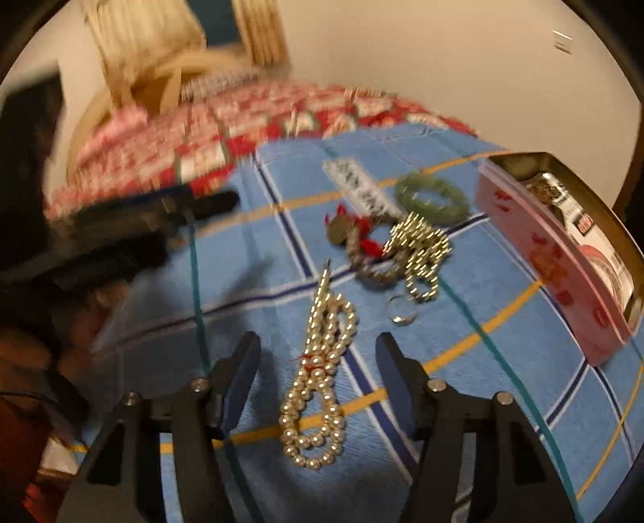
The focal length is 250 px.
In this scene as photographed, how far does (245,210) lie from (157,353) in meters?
0.132

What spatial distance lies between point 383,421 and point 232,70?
6.507 feet

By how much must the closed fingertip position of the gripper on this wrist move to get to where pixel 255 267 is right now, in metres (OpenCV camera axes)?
(-0.040, -0.041, 0.032)

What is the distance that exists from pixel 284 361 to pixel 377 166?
201 mm

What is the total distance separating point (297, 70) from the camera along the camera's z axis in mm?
1608

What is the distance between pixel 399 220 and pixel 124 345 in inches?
8.75

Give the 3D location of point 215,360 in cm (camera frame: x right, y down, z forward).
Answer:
(-5.5, 4.7, 12.3)

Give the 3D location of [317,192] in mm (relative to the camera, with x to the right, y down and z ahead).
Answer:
(3, -71, 206)

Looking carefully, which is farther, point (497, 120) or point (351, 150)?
point (497, 120)

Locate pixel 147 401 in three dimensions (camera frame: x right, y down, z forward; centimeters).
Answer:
(-5.9, 4.5, 6.4)

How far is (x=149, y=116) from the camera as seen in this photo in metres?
1.274

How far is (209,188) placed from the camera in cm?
27.5

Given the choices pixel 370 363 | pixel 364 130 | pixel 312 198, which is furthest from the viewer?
pixel 364 130

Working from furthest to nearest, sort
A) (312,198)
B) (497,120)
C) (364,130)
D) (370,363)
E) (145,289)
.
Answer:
(497,120) > (364,130) > (312,198) > (145,289) > (370,363)

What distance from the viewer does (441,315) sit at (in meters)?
0.129

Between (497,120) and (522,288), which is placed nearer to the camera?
(522,288)

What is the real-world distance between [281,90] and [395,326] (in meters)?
0.956

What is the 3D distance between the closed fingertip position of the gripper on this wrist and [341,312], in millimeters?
22

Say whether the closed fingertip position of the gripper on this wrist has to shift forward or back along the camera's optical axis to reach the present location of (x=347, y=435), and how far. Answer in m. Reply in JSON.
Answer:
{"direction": "back", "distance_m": 0.033}

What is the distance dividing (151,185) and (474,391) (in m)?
0.448

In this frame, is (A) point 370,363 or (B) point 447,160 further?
(B) point 447,160

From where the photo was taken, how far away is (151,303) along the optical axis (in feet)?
0.493

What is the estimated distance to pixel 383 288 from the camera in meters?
0.146

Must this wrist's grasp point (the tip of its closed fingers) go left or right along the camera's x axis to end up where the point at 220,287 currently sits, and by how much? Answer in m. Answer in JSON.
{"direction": "left", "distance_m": 0.062}

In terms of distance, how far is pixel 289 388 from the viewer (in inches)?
4.47

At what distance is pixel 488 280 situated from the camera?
0.137 metres

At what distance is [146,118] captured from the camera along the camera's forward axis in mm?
1113
